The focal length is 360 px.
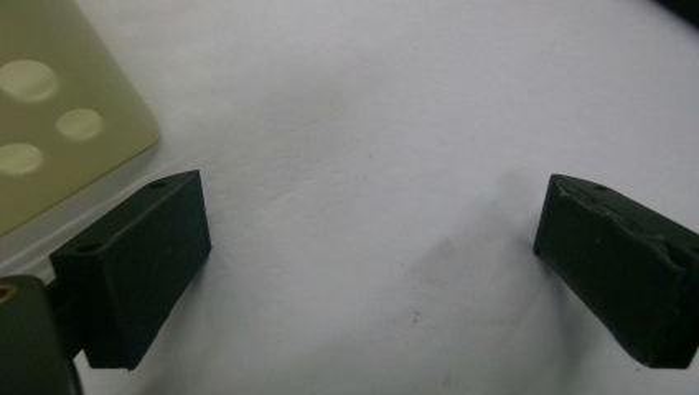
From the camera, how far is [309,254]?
9.7 cm

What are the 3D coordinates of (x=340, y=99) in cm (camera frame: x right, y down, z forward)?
(-0.3, -3.3, 11.9)

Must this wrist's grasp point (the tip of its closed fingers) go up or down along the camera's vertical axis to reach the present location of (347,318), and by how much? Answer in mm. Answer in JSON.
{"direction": "down", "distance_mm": 29}

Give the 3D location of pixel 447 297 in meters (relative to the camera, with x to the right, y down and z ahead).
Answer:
(0.025, 0.026, 0.093)

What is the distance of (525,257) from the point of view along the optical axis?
97mm

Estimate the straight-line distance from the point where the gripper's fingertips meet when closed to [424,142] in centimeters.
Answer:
2.4

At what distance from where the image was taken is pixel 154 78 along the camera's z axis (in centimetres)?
12.2

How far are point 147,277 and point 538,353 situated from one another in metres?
0.09

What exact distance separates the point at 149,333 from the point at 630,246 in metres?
0.09

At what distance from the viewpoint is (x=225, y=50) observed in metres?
0.13

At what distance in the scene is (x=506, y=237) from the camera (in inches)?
3.92

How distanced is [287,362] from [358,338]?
0.02 metres

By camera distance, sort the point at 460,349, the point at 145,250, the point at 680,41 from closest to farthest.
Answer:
1. the point at 145,250
2. the point at 460,349
3. the point at 680,41

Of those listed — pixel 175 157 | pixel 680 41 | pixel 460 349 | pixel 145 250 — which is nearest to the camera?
pixel 145 250

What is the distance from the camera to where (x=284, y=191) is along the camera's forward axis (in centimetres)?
10.5

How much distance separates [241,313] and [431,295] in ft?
0.16

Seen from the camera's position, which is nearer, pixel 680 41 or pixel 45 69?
pixel 45 69

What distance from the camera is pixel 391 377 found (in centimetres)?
8.5

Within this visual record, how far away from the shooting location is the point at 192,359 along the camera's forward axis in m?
0.09

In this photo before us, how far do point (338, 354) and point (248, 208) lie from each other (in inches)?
1.84

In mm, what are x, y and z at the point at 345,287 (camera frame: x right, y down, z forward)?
(-1, 23, 93)

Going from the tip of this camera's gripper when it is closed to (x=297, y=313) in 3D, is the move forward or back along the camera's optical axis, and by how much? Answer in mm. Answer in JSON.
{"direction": "back", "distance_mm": 21}

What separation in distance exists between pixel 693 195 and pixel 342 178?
0.347 feet

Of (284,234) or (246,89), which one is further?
(246,89)

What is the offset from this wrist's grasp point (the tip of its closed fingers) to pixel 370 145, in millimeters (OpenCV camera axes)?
(-4, -18, 0)

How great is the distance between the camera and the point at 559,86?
12.4 cm
